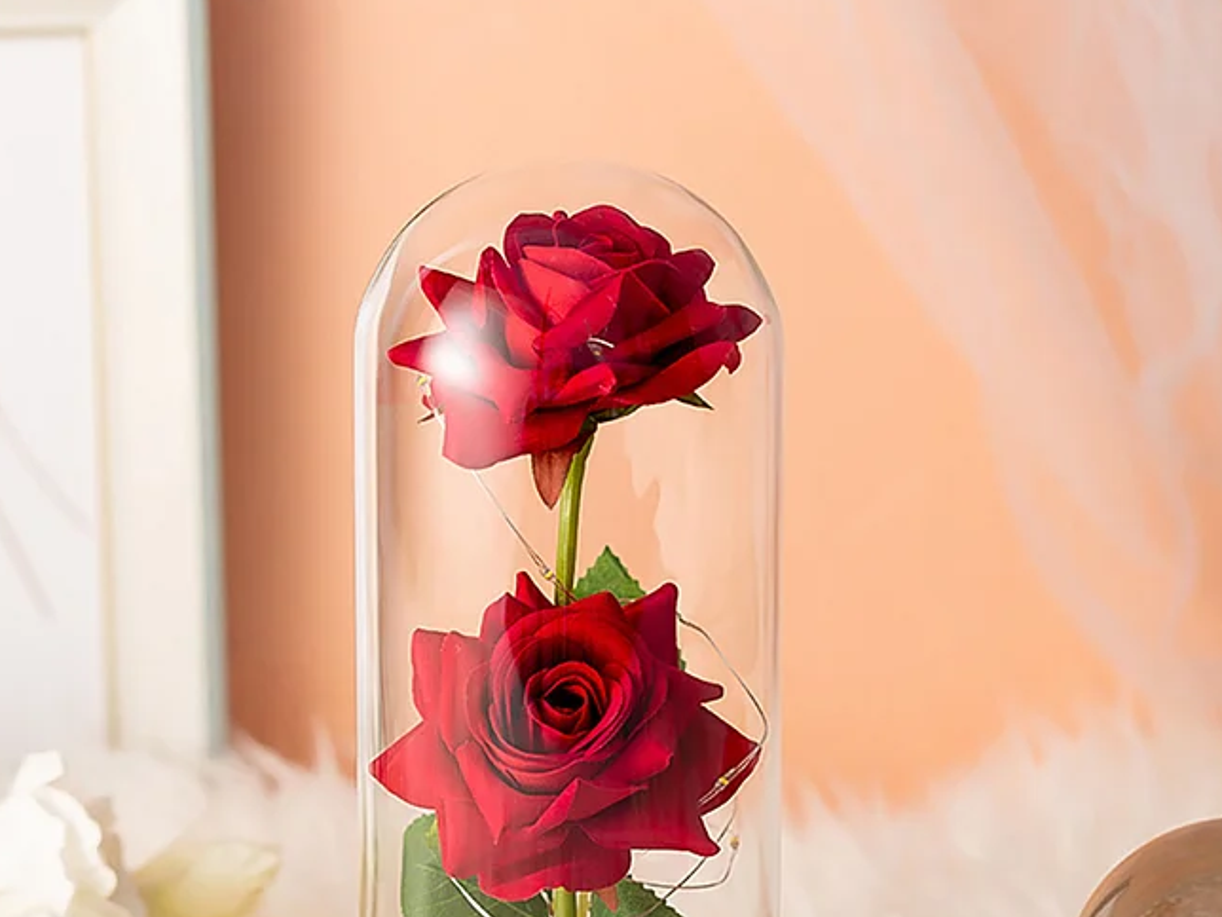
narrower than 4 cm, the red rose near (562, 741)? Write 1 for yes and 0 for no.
0
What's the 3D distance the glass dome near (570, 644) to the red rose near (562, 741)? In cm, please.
2.1
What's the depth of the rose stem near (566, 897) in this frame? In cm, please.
62.4
